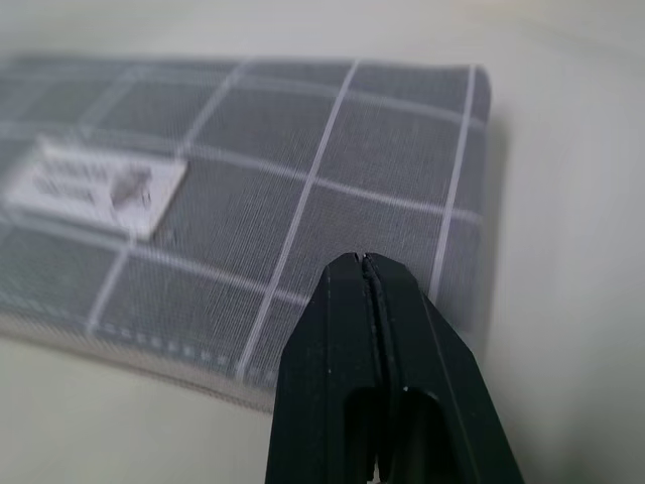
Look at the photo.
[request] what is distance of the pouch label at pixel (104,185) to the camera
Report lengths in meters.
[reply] roughly 0.120 m
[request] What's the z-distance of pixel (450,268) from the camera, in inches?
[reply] roughly 4.1 in
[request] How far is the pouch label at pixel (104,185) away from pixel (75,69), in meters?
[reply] roughly 0.071 m
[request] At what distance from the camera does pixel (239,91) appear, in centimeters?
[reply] roughly 14.1 cm
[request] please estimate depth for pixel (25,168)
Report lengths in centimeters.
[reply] roughly 12.6 cm
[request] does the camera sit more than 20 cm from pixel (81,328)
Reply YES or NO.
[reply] NO
